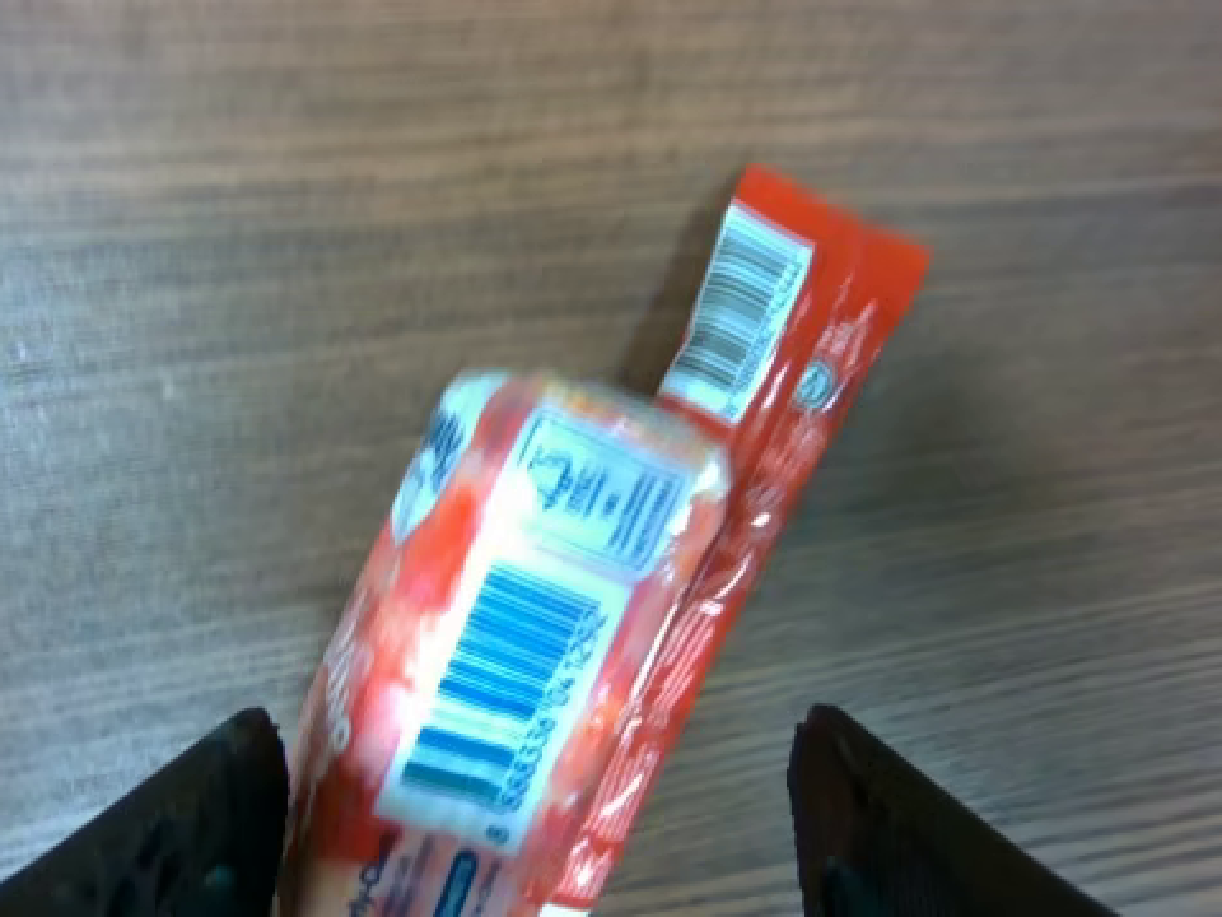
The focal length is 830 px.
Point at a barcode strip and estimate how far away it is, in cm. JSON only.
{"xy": [759, 255], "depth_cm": 13.2}
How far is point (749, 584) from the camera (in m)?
0.134
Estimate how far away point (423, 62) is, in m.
0.126
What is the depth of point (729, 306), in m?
0.130
